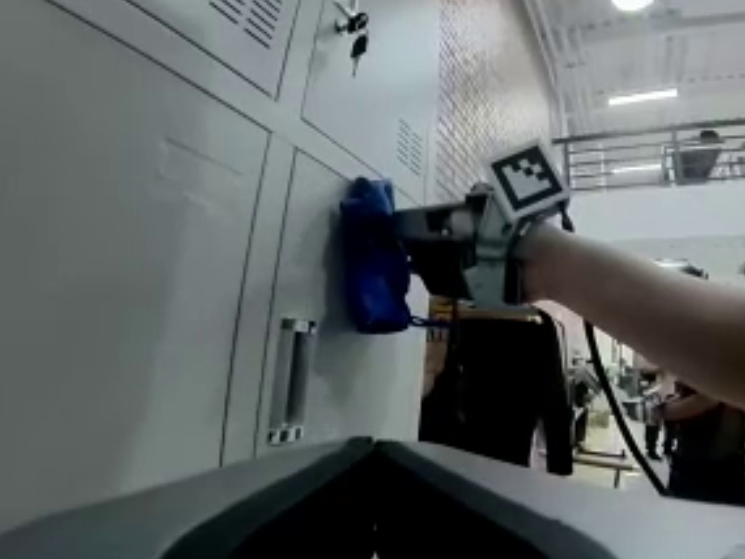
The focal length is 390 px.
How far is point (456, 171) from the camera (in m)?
2.167
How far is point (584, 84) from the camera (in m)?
4.630
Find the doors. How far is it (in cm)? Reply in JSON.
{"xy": [35, 272], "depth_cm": 16.9}
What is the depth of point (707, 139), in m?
3.968
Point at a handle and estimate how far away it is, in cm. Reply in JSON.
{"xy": [288, 382], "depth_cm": 31.8}
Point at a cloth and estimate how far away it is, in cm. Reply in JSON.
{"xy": [367, 262], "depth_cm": 38.8}
